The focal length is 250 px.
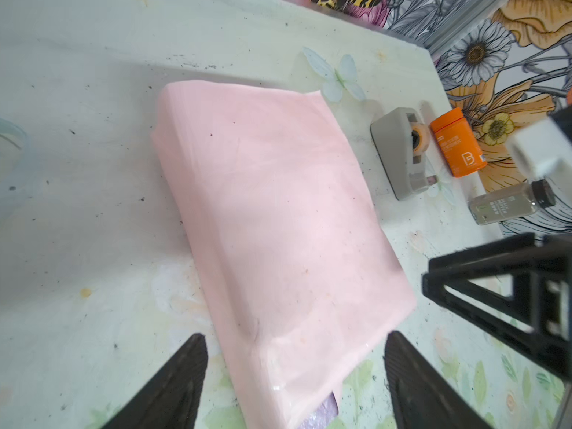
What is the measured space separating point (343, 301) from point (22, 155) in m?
0.239

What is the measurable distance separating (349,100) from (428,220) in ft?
0.702

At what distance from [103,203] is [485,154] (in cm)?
71.2

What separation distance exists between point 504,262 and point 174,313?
0.225 m

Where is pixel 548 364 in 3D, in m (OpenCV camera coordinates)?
(0.141, 0.075, 0.128)

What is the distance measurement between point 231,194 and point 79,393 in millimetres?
148

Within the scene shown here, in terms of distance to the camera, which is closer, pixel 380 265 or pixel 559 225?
pixel 380 265

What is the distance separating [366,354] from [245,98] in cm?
19.0

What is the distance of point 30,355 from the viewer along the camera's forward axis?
0.512ft

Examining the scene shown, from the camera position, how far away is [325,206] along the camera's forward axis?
188 mm

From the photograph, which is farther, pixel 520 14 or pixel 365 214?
pixel 520 14

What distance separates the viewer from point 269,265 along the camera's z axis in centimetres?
15.4

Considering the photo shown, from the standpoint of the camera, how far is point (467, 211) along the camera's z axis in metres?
0.446

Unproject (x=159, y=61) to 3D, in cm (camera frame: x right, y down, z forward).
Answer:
(-12.0, -13.7, 23.9)

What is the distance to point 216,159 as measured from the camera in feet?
0.512

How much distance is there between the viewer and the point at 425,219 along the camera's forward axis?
14.84 inches

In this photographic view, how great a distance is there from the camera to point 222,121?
0.165 m

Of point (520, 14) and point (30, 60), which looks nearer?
point (30, 60)

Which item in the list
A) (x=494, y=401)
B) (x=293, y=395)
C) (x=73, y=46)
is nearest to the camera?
(x=293, y=395)

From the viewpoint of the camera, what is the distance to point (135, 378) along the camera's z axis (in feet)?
0.573

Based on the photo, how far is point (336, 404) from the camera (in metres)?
0.235

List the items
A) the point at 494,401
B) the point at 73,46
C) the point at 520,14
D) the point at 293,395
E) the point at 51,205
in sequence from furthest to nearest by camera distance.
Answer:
the point at 520,14
the point at 494,401
the point at 73,46
the point at 51,205
the point at 293,395

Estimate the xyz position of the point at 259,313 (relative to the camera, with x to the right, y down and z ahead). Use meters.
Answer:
(-0.015, 0.053, 0.144)
